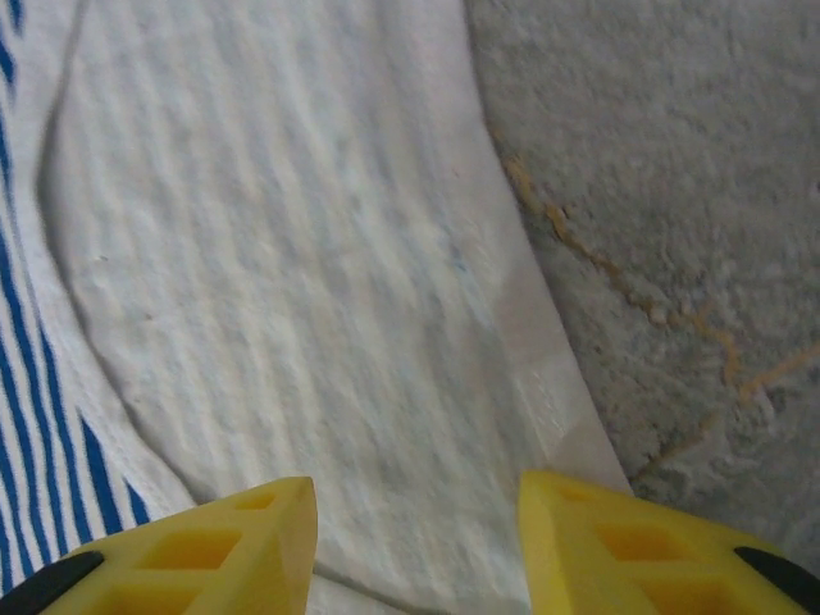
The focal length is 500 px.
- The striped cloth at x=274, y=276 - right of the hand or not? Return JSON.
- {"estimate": false}
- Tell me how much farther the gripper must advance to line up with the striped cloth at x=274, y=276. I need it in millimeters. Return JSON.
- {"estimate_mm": 32}
